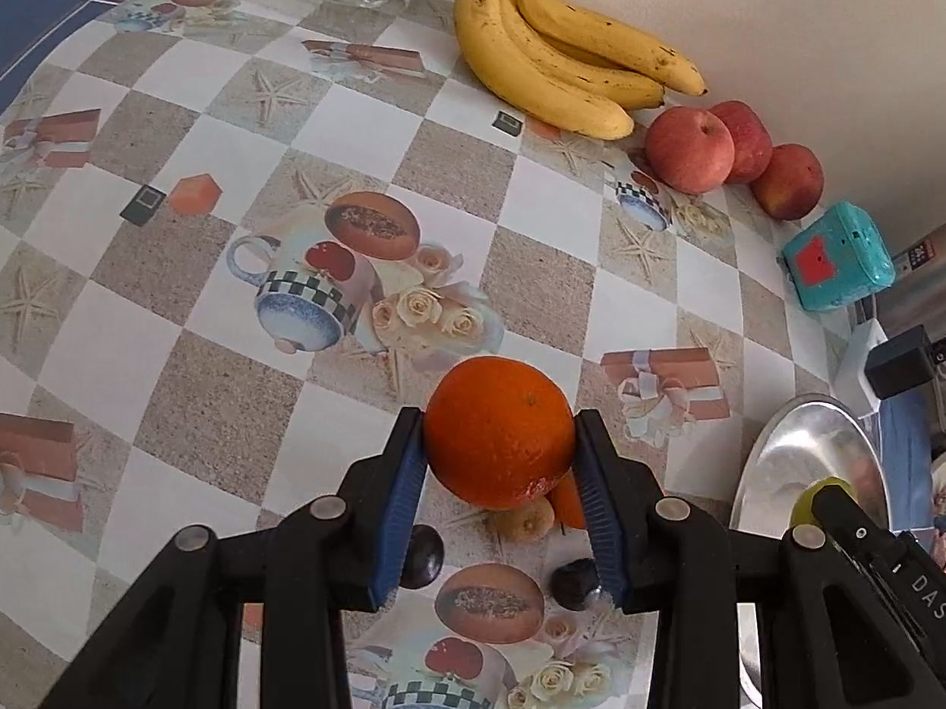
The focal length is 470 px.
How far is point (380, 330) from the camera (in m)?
0.22
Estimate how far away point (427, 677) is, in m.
0.15
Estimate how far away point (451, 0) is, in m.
0.38
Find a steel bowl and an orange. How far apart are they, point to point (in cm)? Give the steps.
Steel bowl: at (812, 439), depth ≈ 28.9 cm
Orange: at (496, 425), depth ≈ 10.2 cm
Offset across the image ≈ 26.0 cm
Depth offset = 28.9 − 10.2 = 18.7 cm
Distance = √(offset across the image² + depth offset²) = √(26.0² + 18.7²) = 32.0 cm
